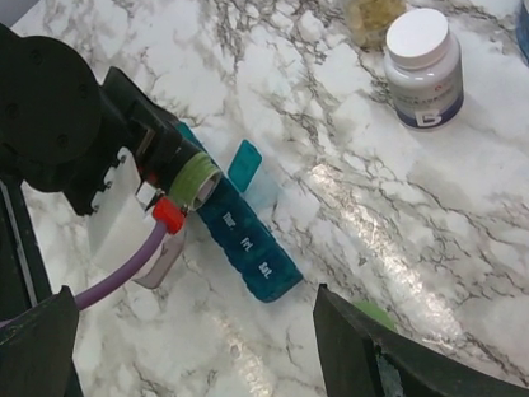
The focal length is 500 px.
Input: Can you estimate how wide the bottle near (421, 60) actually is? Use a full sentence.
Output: A gripper closing on the bottle near (421, 60) needs an opening of about 4.8 centimeters.
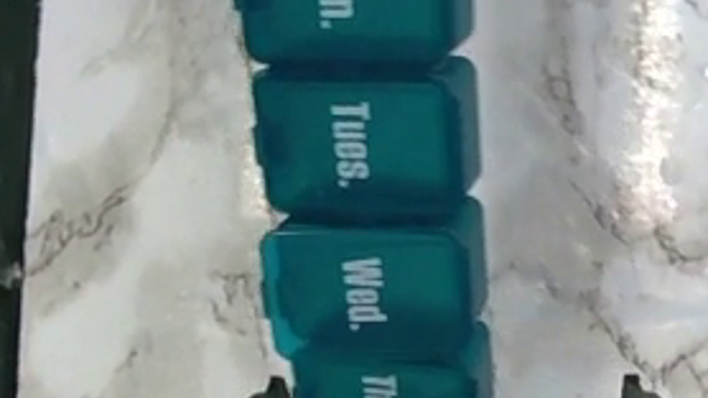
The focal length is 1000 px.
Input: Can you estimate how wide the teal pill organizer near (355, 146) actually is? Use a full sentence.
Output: A gripper closing on the teal pill organizer near (355, 146) needs an opening of about 2.7 centimeters.
